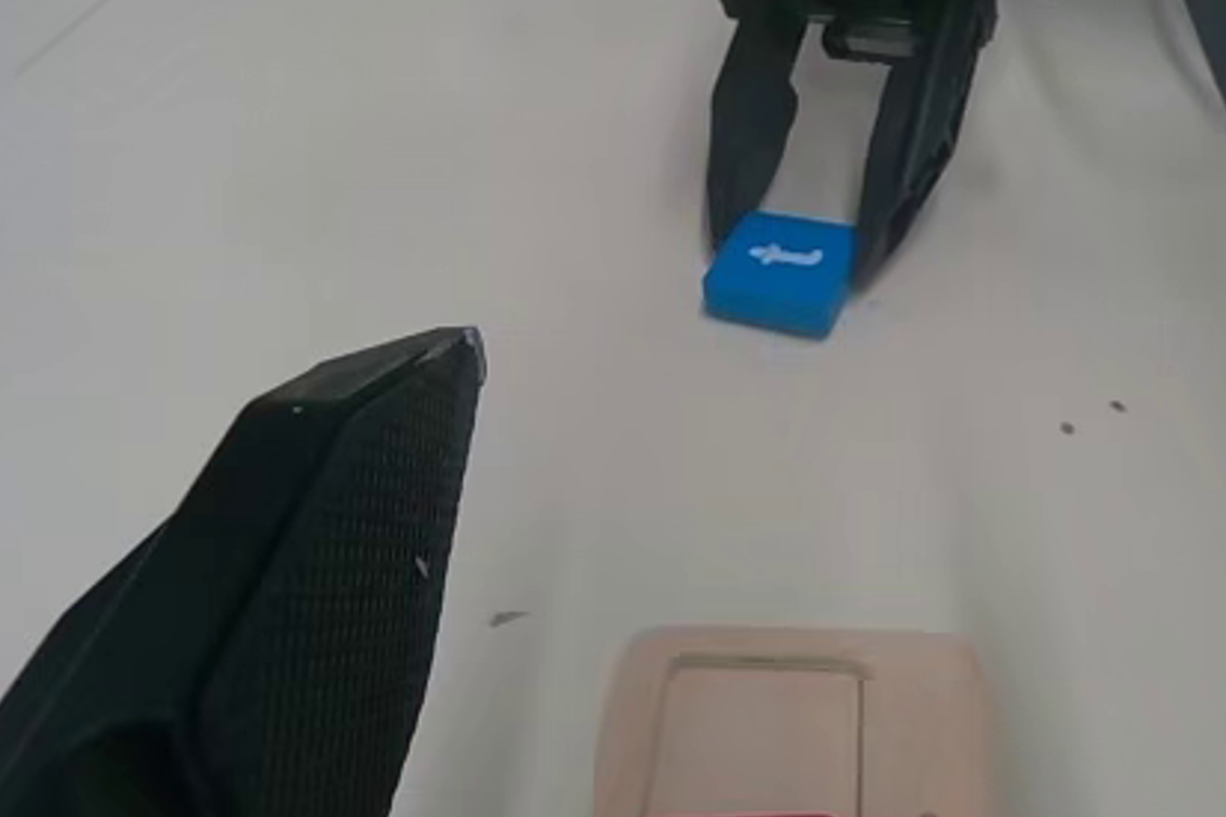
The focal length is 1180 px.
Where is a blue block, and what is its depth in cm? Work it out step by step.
Location: (779, 274)
Endpoints: (717, 259), (848, 285)
Apparent span = √((848 - 717)² + (285 - 259)²) = 134 px
True span ≈ 3.4 cm
Depth = focal length · true span / apparent span = 1180 · 3.4 / 134 = 29.9 cm
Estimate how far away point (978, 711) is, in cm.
20.4
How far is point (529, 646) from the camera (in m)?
0.222
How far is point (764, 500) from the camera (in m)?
0.246
